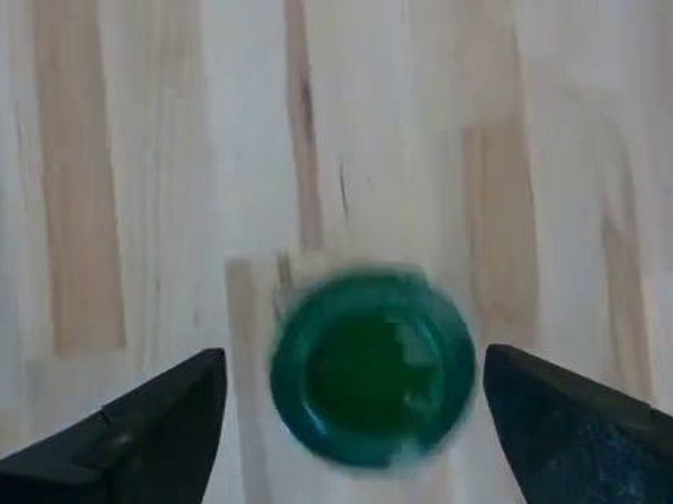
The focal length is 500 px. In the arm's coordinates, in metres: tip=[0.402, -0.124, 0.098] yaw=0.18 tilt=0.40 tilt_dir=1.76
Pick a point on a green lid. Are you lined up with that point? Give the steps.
Green lid: pixel (372, 368)
Where the gripper would land: (351, 370)
Offset right in the picture ≈ 0.003 m
Offset up in the picture ≈ 0.001 m
Picture right, in the arm's axes = (cos(yaw), sin(yaw)) = (cos(0.18), sin(0.18)) = (0.984, 0.179)
Picture up, in the arm's axes = (-sin(yaw), cos(yaw)) = (-0.179, 0.984)
Move = offset right × picture right + offset up × picture up = 0.003 × (0.984, 0.179) + 0.001 × (-0.179, 0.984) = (0.003, 0.002) m
Target = tip + move = (0.402, -0.124) + (0.003, 0.002) = (0.405, -0.122) m
Distance to move = √(0.003² + 0.002²) = 0.004 m
Lined up (within 0.02 m)? 0.004 < 0.02, so yes
